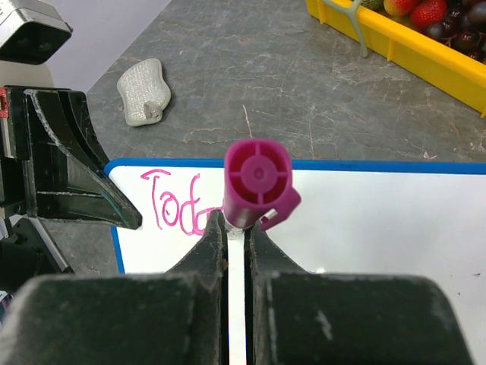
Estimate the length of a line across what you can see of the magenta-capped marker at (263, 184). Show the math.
True size ≈ 1.4 cm
Edges: (225, 183), (291, 185)
Apparent size = √((291 − 225)² + (185 − 183)²) = 66 px
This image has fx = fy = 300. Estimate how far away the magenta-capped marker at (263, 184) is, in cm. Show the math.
Distance from the camera = focal length × true size / apparent size = 300 × 1.4 / 66 = 6.4 cm
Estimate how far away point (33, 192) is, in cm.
22.4
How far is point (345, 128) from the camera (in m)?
0.36
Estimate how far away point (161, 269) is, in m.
0.24
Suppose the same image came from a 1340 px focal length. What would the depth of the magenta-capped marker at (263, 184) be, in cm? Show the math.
Distance from the camera = focal length × true size / apparent size = 1340 × 1.4 / 66 = 28.4 cm
